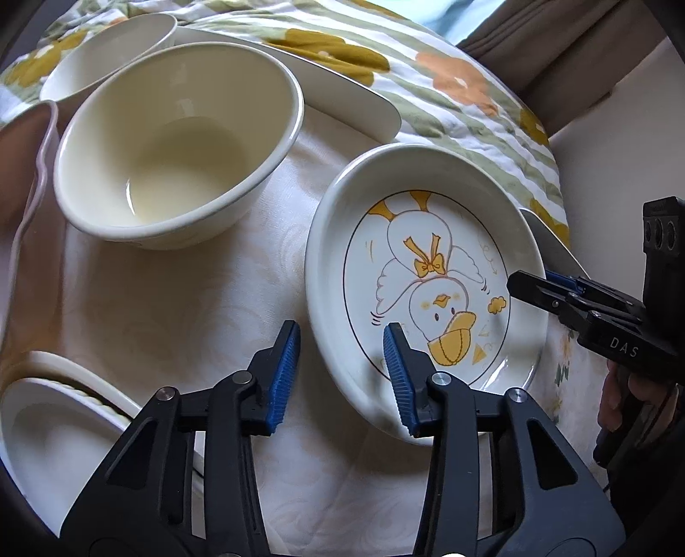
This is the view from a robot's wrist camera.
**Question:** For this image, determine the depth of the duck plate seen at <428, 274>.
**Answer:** 14.8 cm

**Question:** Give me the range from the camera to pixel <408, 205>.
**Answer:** 15.4 cm

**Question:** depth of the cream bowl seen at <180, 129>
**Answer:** 11.3 cm

